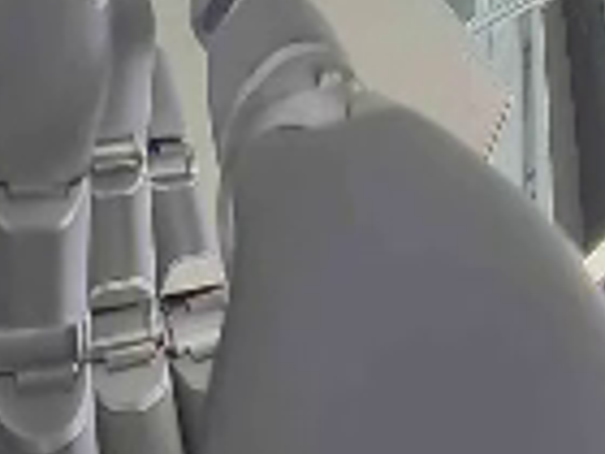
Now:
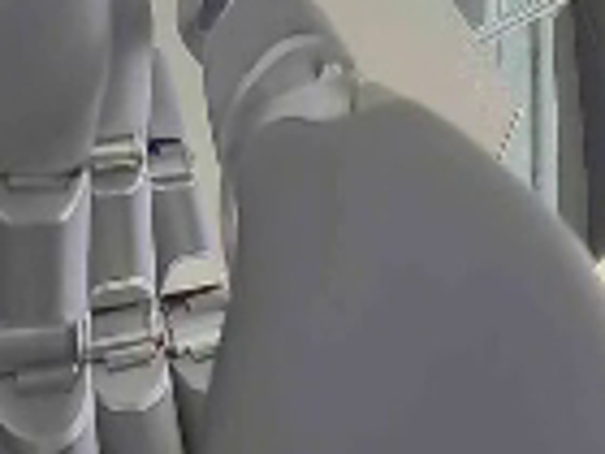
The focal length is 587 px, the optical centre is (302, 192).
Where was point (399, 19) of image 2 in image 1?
[389, 14]
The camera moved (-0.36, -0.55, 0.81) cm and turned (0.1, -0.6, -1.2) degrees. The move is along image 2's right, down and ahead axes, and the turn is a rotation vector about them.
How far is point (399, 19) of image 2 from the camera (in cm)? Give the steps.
In image 1: (389, 14)
Lens distortion: too large to triangulate
Depth by eye ~ 160.5 cm
